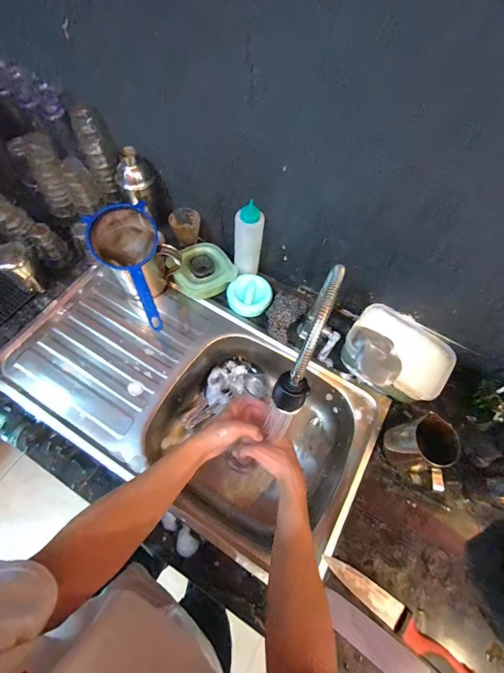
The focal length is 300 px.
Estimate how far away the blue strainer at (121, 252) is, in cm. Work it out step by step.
Edges: (138, 202), (158, 331)
Real size ≈ 25.6 cm
Size in the image = √((158 − 138)² + (331 − 202)²) = 131 px
Distance = focal length × real size ÷ size in the image = 300 × 25.6 ÷ 131 = 58.6 cm
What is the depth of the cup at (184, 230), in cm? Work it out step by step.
Edges: (183, 207), (183, 248)
Real size ≈ 10.1 cm
Size in the image = 248 − 207 = 41 px
Distance = focal length × real size ÷ size in the image = 300 × 10.1 ÷ 41 = 73.9 cm
